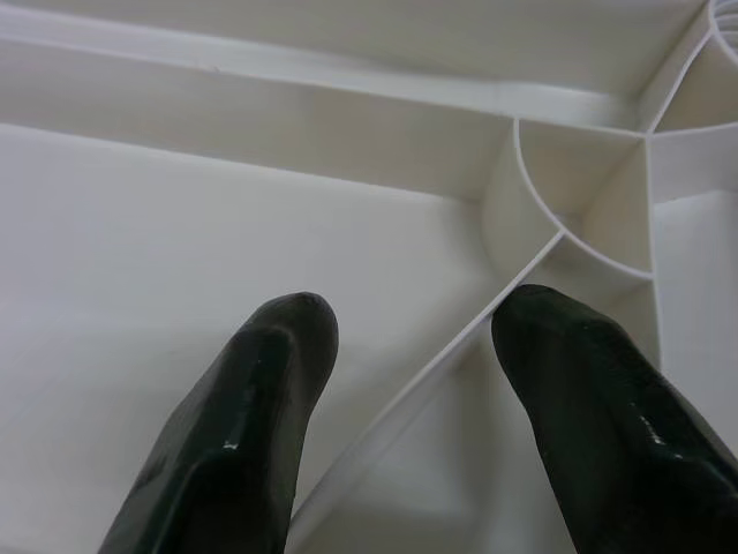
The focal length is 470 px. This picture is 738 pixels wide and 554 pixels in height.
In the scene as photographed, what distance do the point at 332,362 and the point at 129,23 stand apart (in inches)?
5.59

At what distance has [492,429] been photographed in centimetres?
10.4

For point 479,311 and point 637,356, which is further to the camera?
point 479,311

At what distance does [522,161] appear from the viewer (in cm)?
12.1

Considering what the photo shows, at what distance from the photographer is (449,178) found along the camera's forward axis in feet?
0.439

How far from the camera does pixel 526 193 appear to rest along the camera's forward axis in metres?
0.109

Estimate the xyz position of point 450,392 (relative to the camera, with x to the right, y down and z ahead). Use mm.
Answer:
(18, 27, 107)

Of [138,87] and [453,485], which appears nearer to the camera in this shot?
[453,485]

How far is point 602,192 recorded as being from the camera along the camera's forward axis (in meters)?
0.120

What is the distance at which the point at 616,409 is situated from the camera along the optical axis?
0.061m

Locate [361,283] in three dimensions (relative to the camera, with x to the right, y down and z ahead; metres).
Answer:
(-0.003, 0.002, 0.129)

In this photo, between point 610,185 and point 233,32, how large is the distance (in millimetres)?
125

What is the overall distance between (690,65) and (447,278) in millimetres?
84

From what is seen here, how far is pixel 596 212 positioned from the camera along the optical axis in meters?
0.120

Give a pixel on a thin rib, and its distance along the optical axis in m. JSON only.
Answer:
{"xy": [432, 364], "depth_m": 0.101}

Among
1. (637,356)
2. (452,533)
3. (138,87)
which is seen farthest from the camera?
(138,87)

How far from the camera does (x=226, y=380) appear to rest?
0.209 feet

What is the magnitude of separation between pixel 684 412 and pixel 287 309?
0.062 metres
